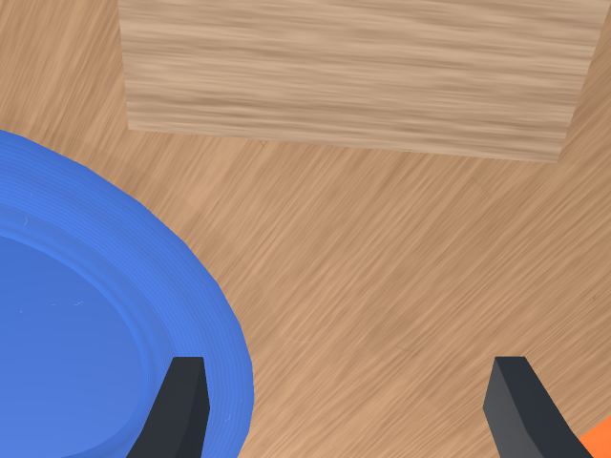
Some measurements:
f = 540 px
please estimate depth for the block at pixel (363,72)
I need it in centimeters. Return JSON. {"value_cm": 11.0}
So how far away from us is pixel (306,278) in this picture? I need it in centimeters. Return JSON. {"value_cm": 19.3}
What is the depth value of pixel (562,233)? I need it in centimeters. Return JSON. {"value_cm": 18.3}
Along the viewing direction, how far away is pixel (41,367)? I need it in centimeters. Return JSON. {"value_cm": 20.9}
